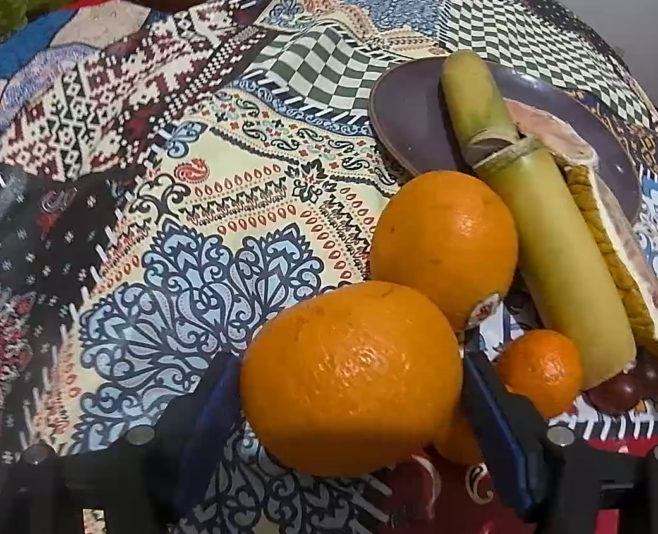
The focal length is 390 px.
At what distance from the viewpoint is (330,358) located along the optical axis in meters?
0.09

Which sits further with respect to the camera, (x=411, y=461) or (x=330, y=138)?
(x=330, y=138)

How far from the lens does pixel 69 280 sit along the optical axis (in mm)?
154

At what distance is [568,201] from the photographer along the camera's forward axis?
137 mm

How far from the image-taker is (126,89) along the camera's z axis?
0.744 feet

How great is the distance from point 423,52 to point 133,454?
34.8 centimetres

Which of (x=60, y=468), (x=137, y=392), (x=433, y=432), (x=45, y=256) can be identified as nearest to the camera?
(x=60, y=468)

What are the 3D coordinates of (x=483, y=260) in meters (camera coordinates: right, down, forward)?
(0.051, -0.002, 0.122)

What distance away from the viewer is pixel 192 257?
0.15 m

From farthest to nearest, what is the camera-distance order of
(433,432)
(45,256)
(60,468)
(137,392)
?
(45,256) → (137,392) → (433,432) → (60,468)

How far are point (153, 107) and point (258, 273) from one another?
140 mm

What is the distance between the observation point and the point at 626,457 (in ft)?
0.20

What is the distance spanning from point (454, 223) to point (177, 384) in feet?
0.36

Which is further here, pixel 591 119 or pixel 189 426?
pixel 591 119

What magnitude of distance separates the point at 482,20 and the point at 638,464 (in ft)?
1.50

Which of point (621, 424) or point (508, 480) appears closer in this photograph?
point (508, 480)

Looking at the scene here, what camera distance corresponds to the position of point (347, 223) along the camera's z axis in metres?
0.18

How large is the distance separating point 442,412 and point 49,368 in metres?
0.14

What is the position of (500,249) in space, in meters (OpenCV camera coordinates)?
(0.059, -0.006, 0.125)

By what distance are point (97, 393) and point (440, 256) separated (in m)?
0.13

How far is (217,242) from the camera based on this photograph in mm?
156

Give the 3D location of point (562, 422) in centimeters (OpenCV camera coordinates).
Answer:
(9.6, 6.6, 13.2)

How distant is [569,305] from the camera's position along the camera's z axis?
0.13 m
